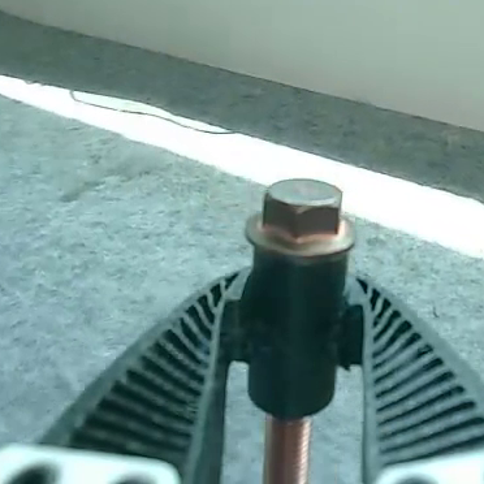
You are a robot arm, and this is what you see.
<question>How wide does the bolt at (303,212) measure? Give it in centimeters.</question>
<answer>1.4 centimeters.</answer>
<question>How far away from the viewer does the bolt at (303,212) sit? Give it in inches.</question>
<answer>4.1 inches.</answer>
